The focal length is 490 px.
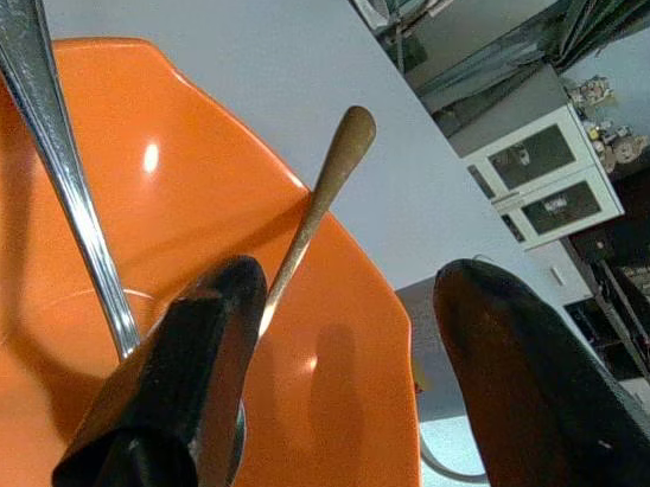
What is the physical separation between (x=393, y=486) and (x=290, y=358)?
0.06 metres

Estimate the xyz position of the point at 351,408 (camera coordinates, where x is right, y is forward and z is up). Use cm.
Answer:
(1.0, 18.9, -6.5)

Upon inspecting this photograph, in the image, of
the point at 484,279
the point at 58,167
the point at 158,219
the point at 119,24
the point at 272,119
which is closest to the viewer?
the point at 484,279

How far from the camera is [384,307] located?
0.671 feet

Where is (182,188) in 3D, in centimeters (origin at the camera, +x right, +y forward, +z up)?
(-5.2, 17.3, 2.0)

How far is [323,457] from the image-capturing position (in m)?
0.18

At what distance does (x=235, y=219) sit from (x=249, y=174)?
1.9cm

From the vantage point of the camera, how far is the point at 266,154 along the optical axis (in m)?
0.18

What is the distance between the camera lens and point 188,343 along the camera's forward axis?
0.07 metres

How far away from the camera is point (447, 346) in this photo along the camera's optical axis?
10.3 centimetres

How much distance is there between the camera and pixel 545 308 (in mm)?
79

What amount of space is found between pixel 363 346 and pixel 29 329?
12.0 centimetres

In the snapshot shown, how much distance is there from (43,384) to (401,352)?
13.1cm

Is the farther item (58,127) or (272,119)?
(272,119)

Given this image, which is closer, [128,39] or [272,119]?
[128,39]

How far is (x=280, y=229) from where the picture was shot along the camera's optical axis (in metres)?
0.19

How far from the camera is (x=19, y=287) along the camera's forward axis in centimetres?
13.8

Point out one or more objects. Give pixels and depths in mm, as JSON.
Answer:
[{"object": "wooden-handled spoon", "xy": [318, 210], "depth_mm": 188}, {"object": "steel utensil", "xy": [51, 157], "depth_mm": 109}]
